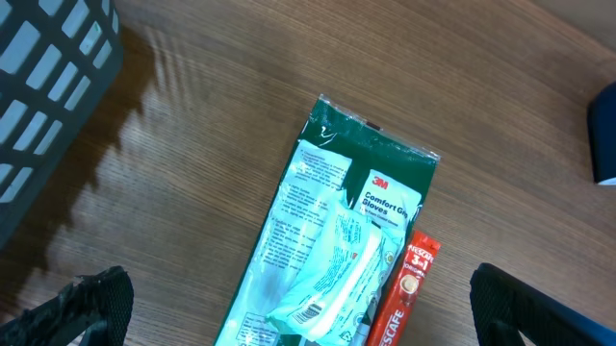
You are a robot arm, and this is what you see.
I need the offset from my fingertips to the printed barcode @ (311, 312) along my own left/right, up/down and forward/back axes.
right: 3 millimeters, down: 130 millimeters and forward: 98 millimeters
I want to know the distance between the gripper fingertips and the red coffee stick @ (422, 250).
239 millimeters
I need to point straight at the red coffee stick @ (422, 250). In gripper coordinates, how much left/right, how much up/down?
right: 110 millimeters and down: 128 millimeters
